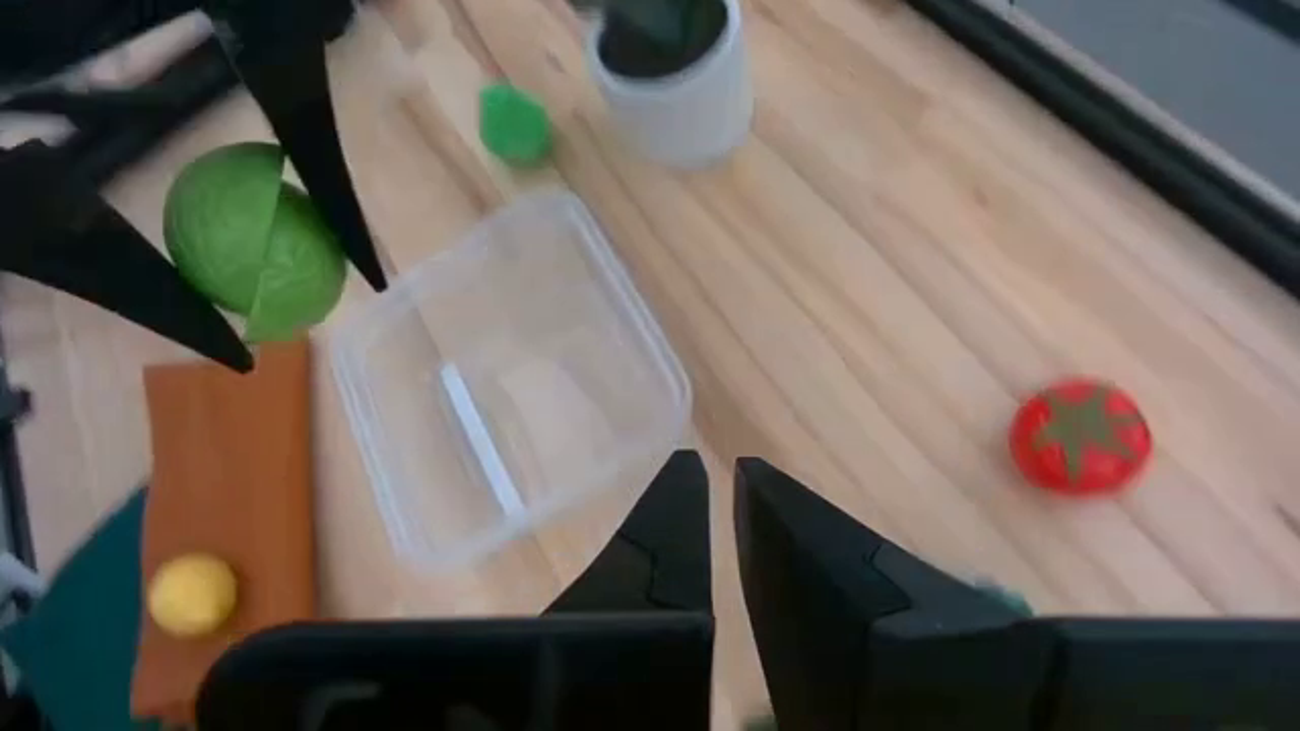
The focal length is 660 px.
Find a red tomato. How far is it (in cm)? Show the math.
Pixel: (1081, 435)
Endpoints: (1052, 386), (1105, 493)
Size in pixels = sqrt((1105 - 1052)^2 + (493 - 386)^2) = 119 px
Real size ≈ 5.0 cm
Distance = focal length * real size / size in pixels = 660 * 5.0 / 119 = 27.7 cm
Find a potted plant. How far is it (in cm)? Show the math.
Pixel: (665, 43)
Endpoints: (598, 84), (750, 84)
Size in pixels = 750 - 598 = 152 px
Real size ≈ 9.5 cm
Distance = focal length * real size / size in pixels = 660 * 9.5 / 152 = 41.2 cm
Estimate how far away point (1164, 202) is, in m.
0.351
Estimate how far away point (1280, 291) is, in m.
0.323
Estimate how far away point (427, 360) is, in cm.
43.7
